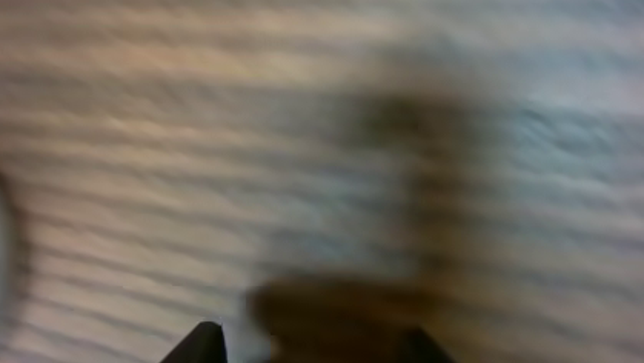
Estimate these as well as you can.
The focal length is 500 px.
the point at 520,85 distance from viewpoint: 0.097 metres
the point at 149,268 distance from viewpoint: 0.115 metres
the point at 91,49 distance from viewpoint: 0.117 metres
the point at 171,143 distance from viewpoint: 0.113 metres
